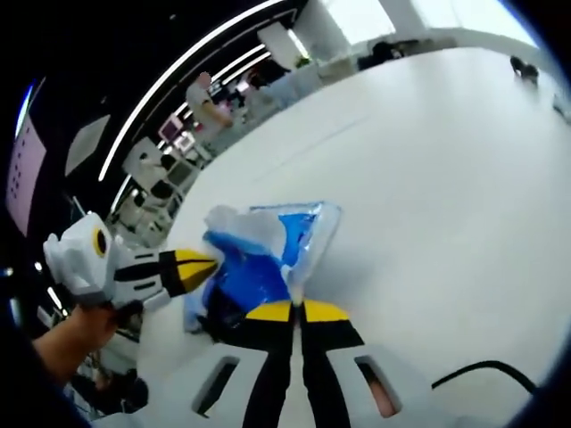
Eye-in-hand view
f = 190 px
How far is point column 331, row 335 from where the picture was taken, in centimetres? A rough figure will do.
It's about 7 cm away.

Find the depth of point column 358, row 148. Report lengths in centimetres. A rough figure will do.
Estimated at 31 cm.

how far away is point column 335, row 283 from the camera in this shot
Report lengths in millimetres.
180 mm.

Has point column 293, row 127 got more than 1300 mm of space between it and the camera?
nope

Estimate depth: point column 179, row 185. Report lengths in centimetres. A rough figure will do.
232 cm, roughly.

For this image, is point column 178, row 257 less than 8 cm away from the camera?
nope

